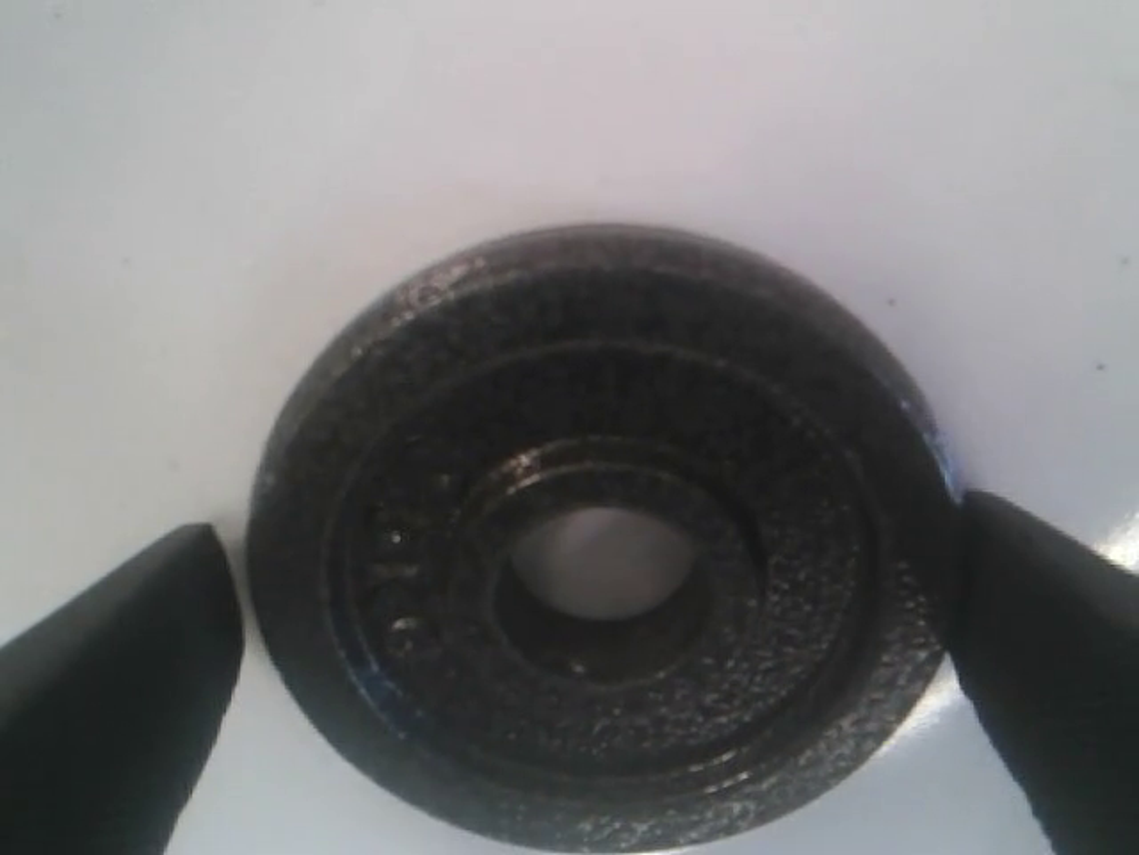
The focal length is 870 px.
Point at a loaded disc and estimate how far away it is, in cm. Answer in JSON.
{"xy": [646, 392], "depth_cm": 9.9}
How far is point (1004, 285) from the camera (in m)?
0.11
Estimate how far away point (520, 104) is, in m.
0.11
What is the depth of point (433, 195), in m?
0.11
